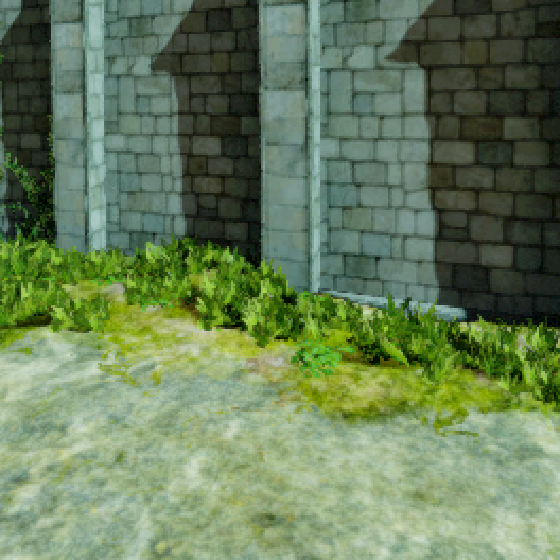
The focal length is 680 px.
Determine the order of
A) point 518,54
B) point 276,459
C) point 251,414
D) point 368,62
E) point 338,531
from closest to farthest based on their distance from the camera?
1. point 338,531
2. point 276,459
3. point 251,414
4. point 518,54
5. point 368,62

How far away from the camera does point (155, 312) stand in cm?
860

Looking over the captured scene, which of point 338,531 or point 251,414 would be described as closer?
point 338,531

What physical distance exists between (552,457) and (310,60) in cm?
523

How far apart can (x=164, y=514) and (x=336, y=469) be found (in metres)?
1.34

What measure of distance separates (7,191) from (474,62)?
815 centimetres

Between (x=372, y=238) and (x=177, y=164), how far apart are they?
3.16 m

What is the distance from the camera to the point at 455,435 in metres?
6.20

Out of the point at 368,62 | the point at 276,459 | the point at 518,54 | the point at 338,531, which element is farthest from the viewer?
the point at 368,62

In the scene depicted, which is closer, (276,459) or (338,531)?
(338,531)

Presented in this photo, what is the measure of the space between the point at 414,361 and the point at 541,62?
395 centimetres

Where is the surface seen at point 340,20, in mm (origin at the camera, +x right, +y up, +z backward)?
(850, 3560, -8985)

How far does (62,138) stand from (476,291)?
6.49 meters

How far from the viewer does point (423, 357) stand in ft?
22.6

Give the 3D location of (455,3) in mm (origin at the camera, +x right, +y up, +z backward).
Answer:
(2220, 3514, -8447)

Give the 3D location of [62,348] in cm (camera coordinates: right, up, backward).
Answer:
(-244, -73, -767)

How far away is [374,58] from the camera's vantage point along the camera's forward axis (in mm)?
8968

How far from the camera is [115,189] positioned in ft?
35.9

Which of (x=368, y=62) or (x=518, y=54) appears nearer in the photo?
(x=518, y=54)

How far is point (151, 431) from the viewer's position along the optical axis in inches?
245

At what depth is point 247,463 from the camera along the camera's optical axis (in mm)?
5800

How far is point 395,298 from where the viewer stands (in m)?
9.67

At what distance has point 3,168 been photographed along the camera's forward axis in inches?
462
